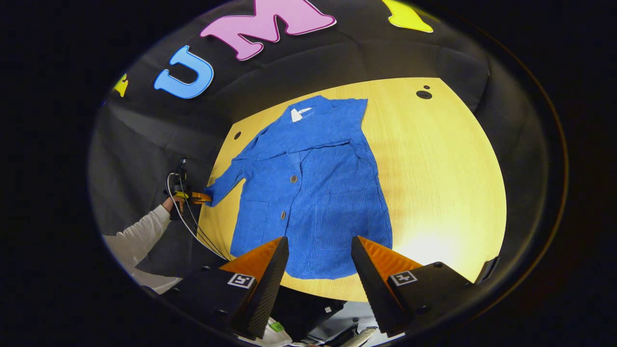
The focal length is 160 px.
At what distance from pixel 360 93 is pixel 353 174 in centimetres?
35.8

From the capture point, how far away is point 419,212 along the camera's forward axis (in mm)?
244

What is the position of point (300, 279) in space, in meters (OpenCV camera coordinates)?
(-0.024, 0.279, 0.294)

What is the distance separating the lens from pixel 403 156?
30.8 centimetres

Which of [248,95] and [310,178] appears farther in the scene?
[248,95]

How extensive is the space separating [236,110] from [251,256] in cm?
80.9

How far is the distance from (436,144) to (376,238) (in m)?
0.288

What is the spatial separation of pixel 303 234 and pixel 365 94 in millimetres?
539

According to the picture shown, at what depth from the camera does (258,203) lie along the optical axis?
1.470ft

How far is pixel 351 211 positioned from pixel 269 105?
2.157 ft

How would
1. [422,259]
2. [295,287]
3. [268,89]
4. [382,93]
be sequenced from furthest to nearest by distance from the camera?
[268,89], [382,93], [295,287], [422,259]

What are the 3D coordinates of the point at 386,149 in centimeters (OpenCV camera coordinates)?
(18.7, -7.6, 33.7)

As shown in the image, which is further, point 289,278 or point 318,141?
point 318,141

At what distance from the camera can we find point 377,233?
0.263m

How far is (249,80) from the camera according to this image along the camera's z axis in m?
0.467

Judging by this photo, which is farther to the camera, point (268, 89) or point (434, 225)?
point (268, 89)

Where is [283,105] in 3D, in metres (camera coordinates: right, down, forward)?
(-0.122, -0.380, 0.640)

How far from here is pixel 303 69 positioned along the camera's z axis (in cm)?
42.3

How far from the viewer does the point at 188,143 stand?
767mm

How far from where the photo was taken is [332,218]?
32.5 cm

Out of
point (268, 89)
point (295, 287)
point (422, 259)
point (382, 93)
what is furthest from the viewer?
point (268, 89)

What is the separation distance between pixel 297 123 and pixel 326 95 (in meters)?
0.186

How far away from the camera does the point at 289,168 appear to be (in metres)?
0.444
